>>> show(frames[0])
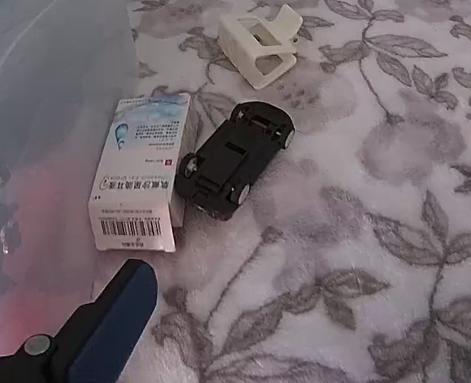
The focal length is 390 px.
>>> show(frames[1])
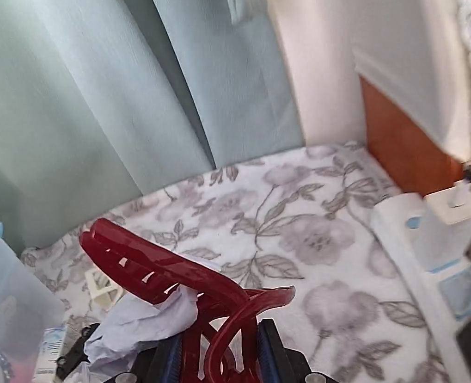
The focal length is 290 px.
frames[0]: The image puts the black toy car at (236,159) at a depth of 186 millimetres.
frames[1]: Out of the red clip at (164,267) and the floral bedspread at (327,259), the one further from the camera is the floral bedspread.
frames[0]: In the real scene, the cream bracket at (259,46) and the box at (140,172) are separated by 112 millimetres, point to point.
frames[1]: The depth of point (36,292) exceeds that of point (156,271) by 173 millimetres.
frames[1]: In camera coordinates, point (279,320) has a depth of 207 millimetres.
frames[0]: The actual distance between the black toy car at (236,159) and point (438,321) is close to 123 millimetres.
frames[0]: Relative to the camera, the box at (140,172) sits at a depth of 180 millimetres.
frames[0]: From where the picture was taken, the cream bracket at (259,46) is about 229 millimetres away.
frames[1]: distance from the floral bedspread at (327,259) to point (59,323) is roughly 324 millimetres
